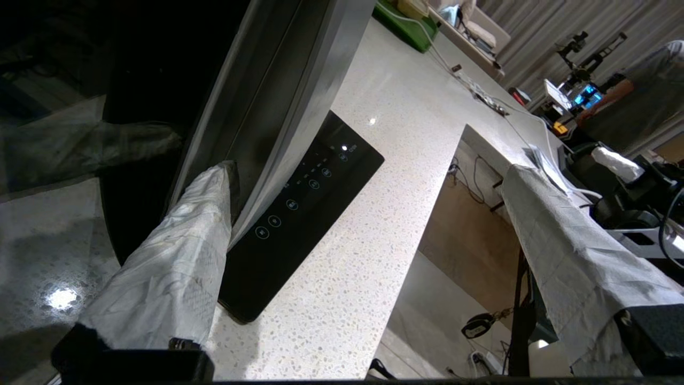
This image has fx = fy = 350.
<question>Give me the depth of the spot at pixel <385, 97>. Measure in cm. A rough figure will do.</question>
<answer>58 centimetres</answer>
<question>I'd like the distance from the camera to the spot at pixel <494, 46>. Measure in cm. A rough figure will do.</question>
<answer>289 centimetres</answer>
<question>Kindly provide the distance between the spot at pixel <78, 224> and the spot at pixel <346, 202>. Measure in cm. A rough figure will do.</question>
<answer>22 centimetres</answer>
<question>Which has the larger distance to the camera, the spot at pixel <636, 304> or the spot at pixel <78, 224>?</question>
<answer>the spot at pixel <78, 224></answer>
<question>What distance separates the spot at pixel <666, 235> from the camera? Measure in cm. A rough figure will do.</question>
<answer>51 centimetres</answer>
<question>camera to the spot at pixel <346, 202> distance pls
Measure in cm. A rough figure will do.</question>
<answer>36 centimetres</answer>
